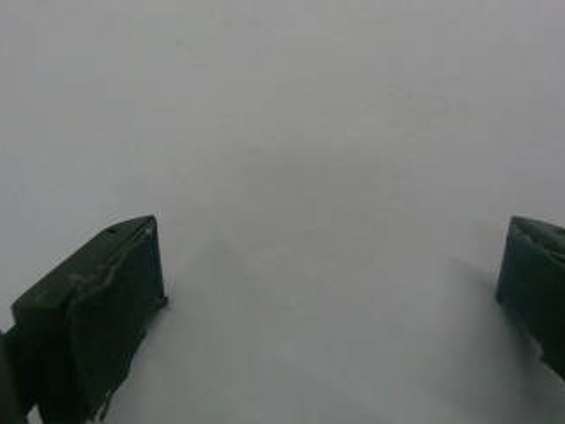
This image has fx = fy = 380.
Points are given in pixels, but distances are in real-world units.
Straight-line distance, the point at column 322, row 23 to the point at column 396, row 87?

Estimated: 5.7 cm.

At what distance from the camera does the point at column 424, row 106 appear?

14.4 cm, roughly.

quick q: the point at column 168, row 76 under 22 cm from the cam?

yes

